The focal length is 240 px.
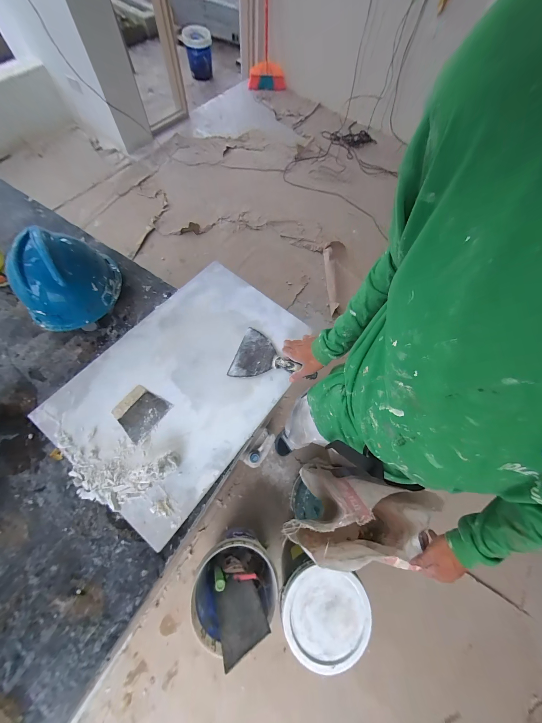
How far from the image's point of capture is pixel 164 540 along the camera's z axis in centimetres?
47.7

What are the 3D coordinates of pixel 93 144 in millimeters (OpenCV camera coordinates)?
(-1423, -1739, 1941)

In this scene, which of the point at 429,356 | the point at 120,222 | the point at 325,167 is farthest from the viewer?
the point at 325,167

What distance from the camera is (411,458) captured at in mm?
327

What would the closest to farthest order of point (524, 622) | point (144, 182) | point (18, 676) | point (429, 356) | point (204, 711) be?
1. point (429, 356)
2. point (18, 676)
3. point (204, 711)
4. point (524, 622)
5. point (144, 182)

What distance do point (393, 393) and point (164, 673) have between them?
148.5cm

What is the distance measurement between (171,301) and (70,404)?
0.335 metres

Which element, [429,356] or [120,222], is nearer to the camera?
[429,356]

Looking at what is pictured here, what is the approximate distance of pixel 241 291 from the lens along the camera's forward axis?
2.296 ft

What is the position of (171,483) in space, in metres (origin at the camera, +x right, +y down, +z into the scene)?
(-0.208, 0.256, 0.508)

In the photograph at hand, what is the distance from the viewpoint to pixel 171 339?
0.624 m

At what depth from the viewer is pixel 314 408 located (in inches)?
21.53

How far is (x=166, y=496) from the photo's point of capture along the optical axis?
0.499 m

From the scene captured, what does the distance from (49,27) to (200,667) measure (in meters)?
3.144

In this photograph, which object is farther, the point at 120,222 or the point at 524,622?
the point at 120,222

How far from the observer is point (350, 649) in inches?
31.45

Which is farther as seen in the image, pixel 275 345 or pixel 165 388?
pixel 275 345

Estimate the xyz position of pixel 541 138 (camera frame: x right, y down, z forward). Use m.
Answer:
(0.134, -0.110, 0.120)

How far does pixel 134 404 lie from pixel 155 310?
25.9cm

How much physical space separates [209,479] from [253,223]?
1.867 m

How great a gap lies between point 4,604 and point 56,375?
1.397 ft

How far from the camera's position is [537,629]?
1044mm

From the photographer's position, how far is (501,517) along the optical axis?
0.396 meters
